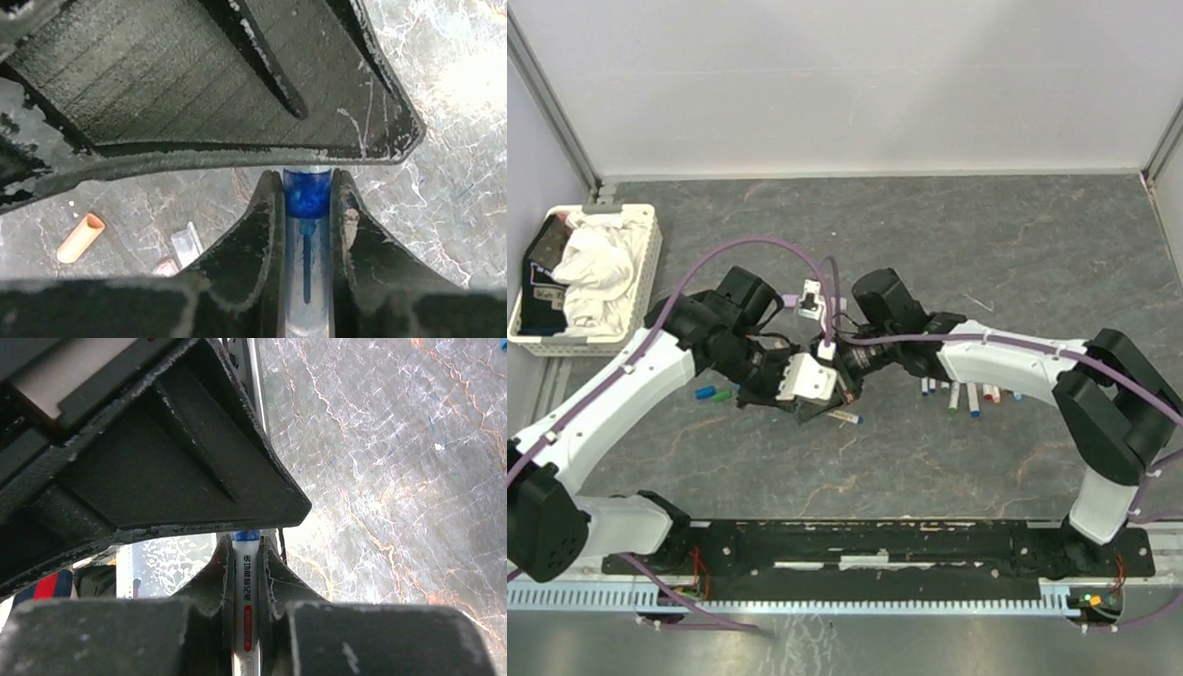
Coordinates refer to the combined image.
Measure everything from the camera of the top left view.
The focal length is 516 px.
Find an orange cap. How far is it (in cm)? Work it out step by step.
Pixel: (81, 238)
Opposite edges: (61, 262), (98, 218)
Span in pixels = sqrt((98 - 61)**2 + (262 - 218)**2) = 57 px
Actual span ~ 3.3 cm
Depth = focal length * actual span / span in pixels = 516 * 3.3 / 57 = 29.9 cm
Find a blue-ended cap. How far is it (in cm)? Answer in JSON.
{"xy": [306, 195], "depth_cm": 12.2}
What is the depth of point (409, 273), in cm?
7.8
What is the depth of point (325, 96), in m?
0.110
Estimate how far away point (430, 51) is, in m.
0.265
